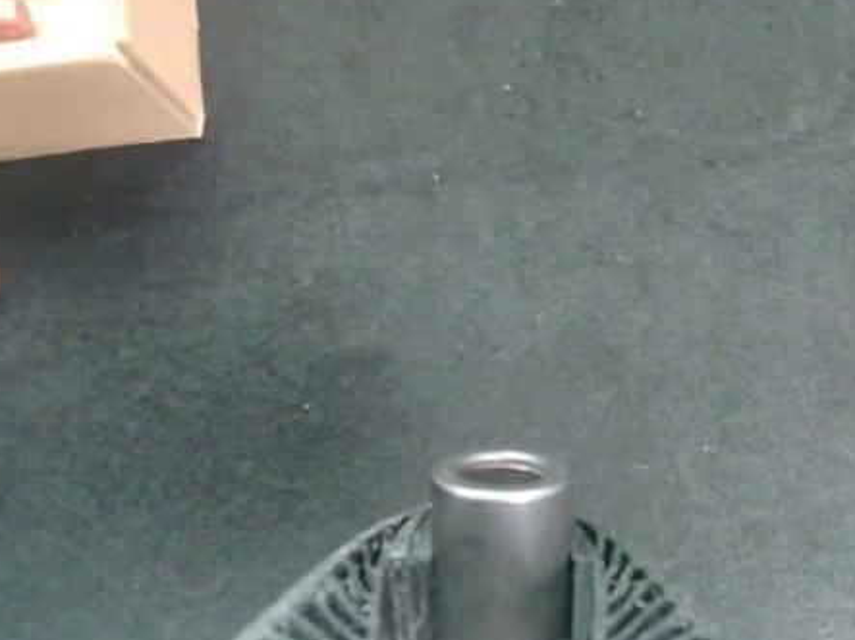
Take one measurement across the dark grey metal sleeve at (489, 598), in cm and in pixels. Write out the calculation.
Physical span ~ 1.9 cm
Edge pixels: (433, 598), (570, 598)
Span in the image = 570 - 433 = 137 px
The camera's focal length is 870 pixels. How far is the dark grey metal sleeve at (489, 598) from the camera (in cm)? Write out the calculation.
Depth = focal length * physical span / span in the image = 870 * 1.9 / 137 = 12.1 cm
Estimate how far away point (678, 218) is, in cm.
20.7
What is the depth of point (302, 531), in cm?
20.2
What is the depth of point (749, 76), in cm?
21.0
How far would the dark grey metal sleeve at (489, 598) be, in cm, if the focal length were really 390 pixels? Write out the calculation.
Depth = focal length * physical span / span in the image = 390 * 1.9 / 137 = 5.4 cm
